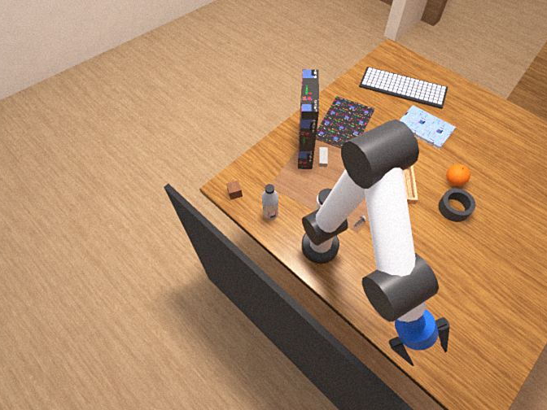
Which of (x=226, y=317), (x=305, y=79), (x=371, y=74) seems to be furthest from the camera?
(x=226, y=317)

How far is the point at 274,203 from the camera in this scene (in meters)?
1.224

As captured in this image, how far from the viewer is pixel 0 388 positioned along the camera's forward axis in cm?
176.1

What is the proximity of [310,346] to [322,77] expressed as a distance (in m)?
2.128

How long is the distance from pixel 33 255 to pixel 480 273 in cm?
219.3

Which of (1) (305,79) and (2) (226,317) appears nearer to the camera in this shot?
(1) (305,79)

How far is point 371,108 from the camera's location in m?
1.554

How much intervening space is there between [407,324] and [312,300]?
3.977ft

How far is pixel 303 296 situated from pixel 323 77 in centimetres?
166.3

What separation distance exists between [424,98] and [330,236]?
0.866m

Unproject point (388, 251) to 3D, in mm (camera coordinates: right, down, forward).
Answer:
(207, 84, 669)

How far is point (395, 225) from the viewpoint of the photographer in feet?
2.169

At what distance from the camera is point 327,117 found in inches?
60.35

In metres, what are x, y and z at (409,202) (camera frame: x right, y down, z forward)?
(0.484, -0.010, 1.323)

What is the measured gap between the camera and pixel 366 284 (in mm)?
710

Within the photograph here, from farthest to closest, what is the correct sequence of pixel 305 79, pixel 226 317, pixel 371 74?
1. pixel 226 317
2. pixel 371 74
3. pixel 305 79

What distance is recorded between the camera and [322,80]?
2.767 meters

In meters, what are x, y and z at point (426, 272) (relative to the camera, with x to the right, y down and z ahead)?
(0.276, 0.121, 0.671)

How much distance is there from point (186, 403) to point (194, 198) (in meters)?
1.103

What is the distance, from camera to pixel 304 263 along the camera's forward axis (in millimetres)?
1226

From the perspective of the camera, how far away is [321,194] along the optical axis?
1.246 metres

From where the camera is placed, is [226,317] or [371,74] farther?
[226,317]
